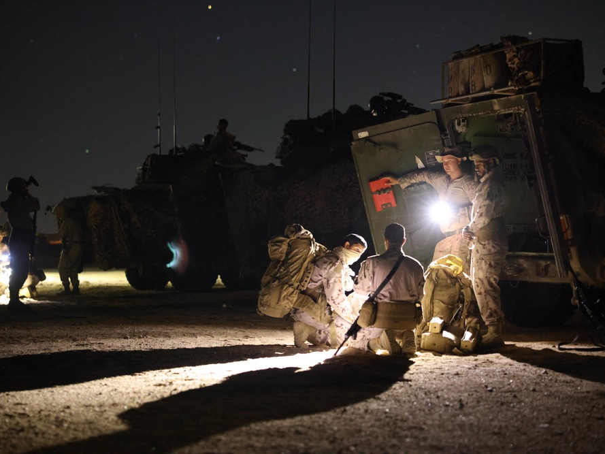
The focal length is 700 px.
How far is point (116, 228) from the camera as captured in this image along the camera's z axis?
17.4m

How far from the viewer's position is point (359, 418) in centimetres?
398

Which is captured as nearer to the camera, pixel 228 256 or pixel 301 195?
pixel 301 195

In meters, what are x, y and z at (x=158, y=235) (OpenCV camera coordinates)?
(-3.41, 0.21, 16.68)

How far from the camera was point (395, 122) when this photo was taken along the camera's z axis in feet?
29.9

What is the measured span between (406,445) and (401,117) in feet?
29.1

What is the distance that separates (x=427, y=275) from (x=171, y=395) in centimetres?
309

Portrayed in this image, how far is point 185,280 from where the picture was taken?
1606 cm

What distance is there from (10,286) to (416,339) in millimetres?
6550

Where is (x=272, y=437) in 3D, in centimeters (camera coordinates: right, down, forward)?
(-15, 108, 360)

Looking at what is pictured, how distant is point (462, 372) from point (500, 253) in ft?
6.33

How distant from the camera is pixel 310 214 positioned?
40.6 ft

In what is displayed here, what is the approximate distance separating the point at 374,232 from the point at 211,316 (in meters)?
2.92

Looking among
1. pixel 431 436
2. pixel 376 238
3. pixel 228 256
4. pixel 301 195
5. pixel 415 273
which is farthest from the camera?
pixel 228 256

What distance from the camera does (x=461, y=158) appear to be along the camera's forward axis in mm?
7673

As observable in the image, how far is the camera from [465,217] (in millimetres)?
7477

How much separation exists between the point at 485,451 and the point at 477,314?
3789 millimetres

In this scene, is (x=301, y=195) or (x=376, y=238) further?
(x=301, y=195)

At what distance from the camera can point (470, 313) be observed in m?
6.94

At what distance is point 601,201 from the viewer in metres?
7.41

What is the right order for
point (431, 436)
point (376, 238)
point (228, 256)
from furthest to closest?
point (228, 256) > point (376, 238) > point (431, 436)

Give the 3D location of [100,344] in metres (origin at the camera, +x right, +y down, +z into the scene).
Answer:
(-2.14, 1.24, 7.45)

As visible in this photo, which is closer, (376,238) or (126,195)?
(376,238)
